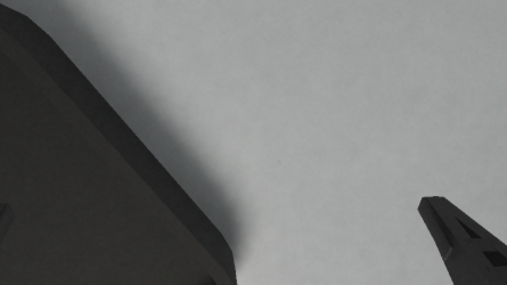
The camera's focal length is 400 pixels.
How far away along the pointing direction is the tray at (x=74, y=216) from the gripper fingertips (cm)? about 5.9 centimetres
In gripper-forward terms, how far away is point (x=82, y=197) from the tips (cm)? about 6.2 centimetres
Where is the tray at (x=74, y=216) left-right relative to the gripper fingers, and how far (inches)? left: 2.6 inches
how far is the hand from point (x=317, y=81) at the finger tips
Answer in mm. about 97 millimetres
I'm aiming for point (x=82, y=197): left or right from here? left
